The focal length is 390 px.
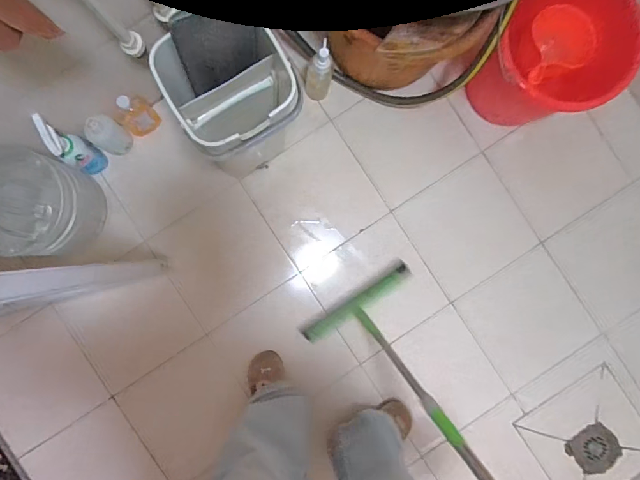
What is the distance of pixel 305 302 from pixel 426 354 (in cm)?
35.3

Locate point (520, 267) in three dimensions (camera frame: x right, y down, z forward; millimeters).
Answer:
(550, 76, 1127)

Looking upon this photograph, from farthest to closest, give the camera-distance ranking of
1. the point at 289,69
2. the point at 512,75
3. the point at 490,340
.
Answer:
the point at 490,340 > the point at 512,75 > the point at 289,69

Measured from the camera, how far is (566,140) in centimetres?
114.7

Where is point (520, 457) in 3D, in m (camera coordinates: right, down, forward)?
(0.536, 0.585, 1.095)

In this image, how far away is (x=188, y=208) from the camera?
41.54 inches

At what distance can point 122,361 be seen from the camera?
105.4 cm

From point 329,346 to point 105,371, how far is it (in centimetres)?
63.3

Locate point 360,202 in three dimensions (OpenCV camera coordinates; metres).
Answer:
(0.108, -0.102, 1.080)

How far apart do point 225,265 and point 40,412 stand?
648 mm

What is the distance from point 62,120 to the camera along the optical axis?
33.60 inches

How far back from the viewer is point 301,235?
1.071m

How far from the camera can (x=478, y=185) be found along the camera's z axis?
1.125 meters

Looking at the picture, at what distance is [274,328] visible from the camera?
1.063m

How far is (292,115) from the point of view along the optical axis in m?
0.726

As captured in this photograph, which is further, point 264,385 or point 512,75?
point 264,385

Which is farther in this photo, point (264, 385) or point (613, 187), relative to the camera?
point (613, 187)

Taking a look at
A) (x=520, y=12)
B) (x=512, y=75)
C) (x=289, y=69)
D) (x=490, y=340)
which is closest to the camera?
(x=289, y=69)

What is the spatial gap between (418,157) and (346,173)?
20.4 centimetres

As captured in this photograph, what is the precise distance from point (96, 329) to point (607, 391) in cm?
142.2

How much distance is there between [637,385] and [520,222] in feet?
1.794

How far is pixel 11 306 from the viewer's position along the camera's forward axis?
3.156 feet

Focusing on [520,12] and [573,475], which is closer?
[520,12]
